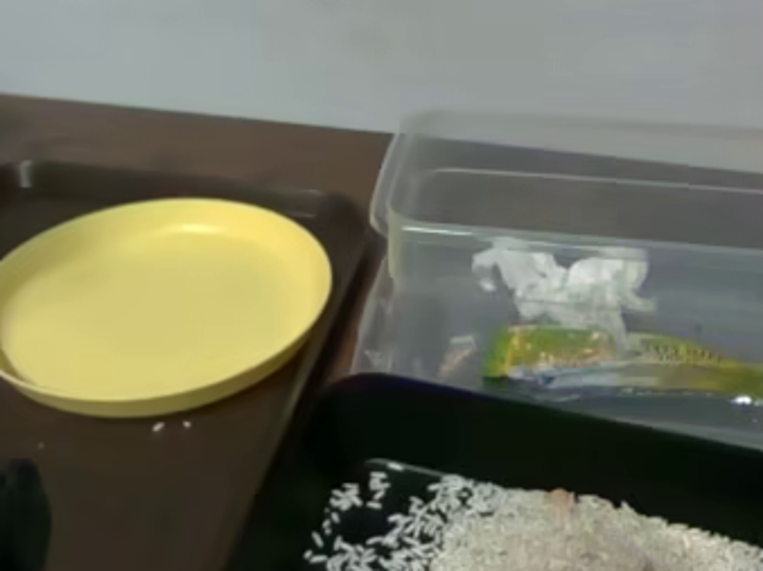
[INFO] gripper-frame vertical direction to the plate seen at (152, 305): down
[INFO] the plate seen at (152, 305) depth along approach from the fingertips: 27.8 centimeters
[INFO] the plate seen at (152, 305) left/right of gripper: left
